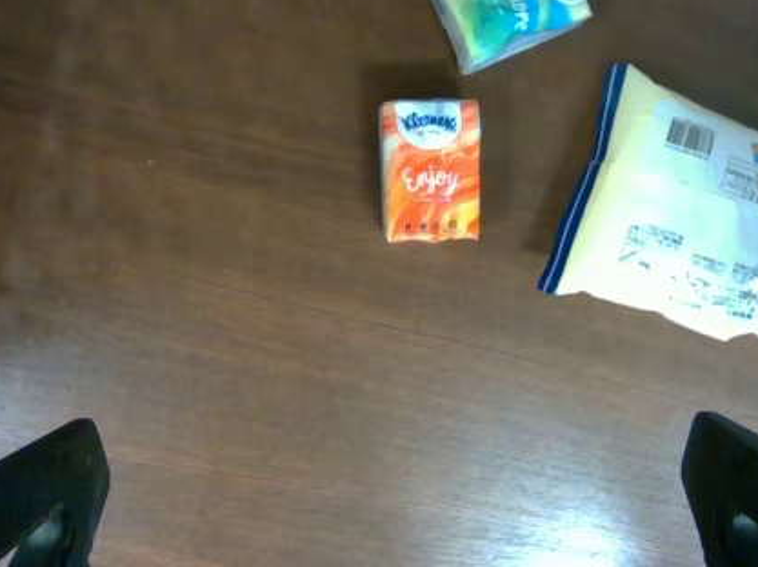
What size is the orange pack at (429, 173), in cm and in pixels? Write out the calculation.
True size ≈ 7.3 cm
Opposite edges: (429, 100), (429, 240)
Size in pixels = 240 − 100 = 140 px
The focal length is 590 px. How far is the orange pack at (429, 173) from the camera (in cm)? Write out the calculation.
Distance from the camera = focal length × true size ÷ size in pixels = 590 × 7.3 ÷ 140 = 30.8 cm
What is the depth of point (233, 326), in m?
0.33
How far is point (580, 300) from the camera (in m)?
0.36
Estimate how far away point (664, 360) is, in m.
0.37
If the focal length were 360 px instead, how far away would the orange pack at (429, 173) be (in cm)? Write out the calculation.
Distance from the camera = focal length × true size ÷ size in pixels = 360 × 7.3 ÷ 140 = 18.8 cm
